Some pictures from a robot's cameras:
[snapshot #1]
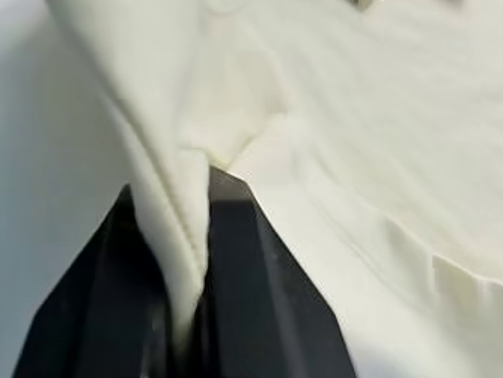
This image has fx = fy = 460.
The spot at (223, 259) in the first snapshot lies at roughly 2.4 in from the camera.
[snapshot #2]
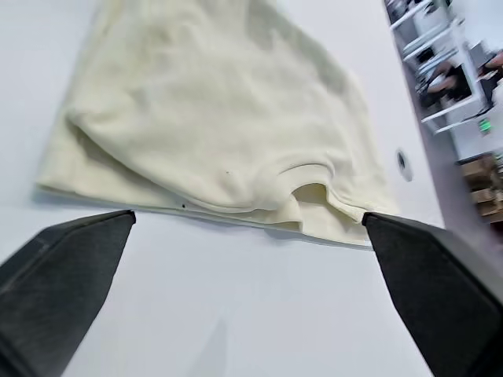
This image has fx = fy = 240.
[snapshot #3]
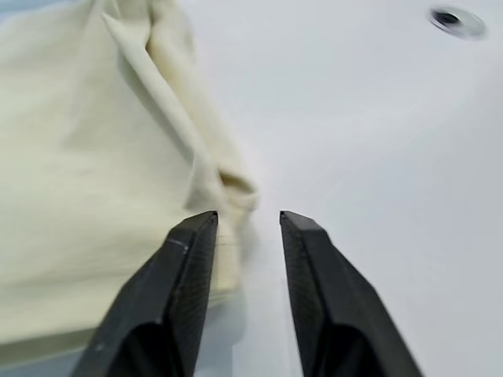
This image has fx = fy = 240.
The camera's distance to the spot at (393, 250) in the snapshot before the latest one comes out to 3.1 in.
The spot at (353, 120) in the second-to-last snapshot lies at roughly 13.6 in from the camera.
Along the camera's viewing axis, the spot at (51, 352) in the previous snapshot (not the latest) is 2.3 in out.
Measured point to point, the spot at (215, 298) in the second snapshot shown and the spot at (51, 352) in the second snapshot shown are 3.9 in apart.
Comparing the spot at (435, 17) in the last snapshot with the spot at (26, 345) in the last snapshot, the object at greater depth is the spot at (435, 17) in the last snapshot.
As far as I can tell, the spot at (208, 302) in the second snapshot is 5.8 in from the camera.
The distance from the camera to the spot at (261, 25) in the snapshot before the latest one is 10.2 in.
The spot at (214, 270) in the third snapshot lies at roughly 4.0 in from the camera.
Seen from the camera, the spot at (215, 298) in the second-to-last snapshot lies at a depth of 5.9 in.
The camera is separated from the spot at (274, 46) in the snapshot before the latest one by 10.4 in.
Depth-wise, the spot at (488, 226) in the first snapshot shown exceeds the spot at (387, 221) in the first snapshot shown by 1.5 in.
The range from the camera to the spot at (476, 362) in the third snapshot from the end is 6.8 in.
